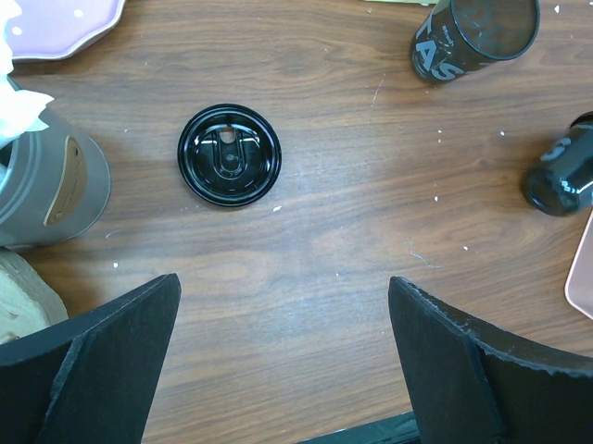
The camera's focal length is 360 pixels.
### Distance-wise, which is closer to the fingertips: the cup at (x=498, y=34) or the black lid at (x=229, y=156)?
From the fingertips, the nearer of the cup at (x=498, y=34) and the black lid at (x=229, y=156) is the black lid.

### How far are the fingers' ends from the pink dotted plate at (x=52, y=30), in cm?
From the end effector fingertips to the pink dotted plate it is 30.9 cm.

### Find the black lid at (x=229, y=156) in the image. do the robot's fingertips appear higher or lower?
The robot's fingertips are lower in the image.

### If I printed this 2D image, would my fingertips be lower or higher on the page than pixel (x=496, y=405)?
The fingertips are higher in the 2D image.

